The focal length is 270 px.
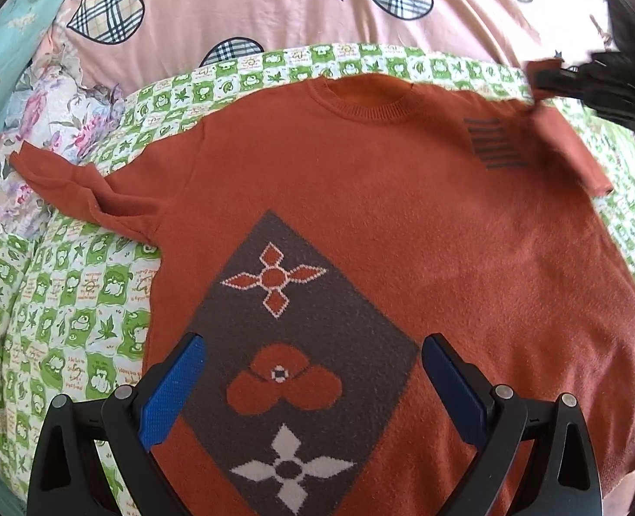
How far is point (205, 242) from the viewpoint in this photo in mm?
204

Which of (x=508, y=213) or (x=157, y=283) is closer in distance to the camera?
(x=157, y=283)

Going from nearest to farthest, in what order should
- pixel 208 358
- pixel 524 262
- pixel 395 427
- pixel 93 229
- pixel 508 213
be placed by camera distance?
pixel 395 427
pixel 208 358
pixel 524 262
pixel 508 213
pixel 93 229

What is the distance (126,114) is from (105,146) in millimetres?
88

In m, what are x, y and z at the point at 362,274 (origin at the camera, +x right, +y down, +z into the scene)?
(0.032, 0.012, 0.188)

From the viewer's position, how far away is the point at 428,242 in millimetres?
200

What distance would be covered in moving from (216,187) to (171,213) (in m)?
0.050

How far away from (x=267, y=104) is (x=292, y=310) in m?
0.264

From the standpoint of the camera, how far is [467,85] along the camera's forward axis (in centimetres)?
33.9

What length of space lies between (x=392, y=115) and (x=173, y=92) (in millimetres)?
355

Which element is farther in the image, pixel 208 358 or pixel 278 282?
pixel 278 282

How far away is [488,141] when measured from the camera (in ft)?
0.875

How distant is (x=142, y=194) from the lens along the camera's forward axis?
0.246m

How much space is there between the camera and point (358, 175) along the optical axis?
0.788 ft

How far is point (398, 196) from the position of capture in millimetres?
226

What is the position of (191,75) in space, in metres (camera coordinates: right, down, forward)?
(-0.213, -0.310, 0.340)

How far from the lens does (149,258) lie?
0.701 feet

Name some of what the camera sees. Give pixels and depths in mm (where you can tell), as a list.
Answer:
- sleeve [571, 149]
- green-and-white checked sheet [67, 314]
- rust-orange knitted sweater [385, 210]: 218 mm
